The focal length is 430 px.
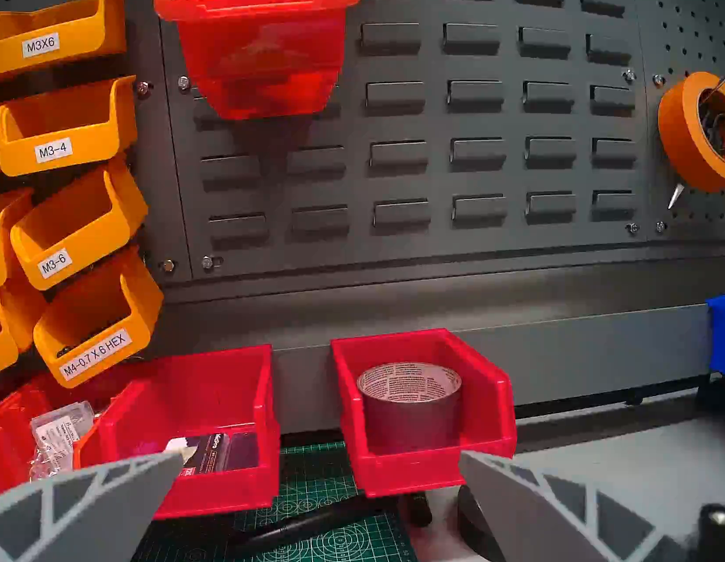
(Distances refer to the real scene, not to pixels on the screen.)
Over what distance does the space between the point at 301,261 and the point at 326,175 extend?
0.254ft

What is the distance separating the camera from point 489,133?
0.400m

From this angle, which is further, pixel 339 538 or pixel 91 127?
pixel 339 538

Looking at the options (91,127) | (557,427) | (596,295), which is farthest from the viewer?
(557,427)

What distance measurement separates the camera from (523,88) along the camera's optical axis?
0.400 metres

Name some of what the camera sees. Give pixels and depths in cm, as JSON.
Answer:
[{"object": "tape roll", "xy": [411, 405], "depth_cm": 29.3}]

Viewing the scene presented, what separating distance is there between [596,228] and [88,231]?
0.451 metres

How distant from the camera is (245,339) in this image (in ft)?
1.328

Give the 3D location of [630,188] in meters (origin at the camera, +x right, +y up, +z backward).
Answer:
(0.273, 0.097, -0.434)

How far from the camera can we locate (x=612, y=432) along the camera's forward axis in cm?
48.9

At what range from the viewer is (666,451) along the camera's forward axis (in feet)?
1.432

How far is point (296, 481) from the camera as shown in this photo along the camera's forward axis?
0.411 meters

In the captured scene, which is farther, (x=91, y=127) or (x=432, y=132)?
(x=432, y=132)

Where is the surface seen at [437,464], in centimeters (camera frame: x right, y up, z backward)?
(5.0, -11.4, -25.8)

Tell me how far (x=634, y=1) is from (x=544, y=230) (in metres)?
0.265

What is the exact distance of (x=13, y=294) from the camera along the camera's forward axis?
286 mm

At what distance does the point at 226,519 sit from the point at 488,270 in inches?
13.56

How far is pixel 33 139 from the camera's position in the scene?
0.262m
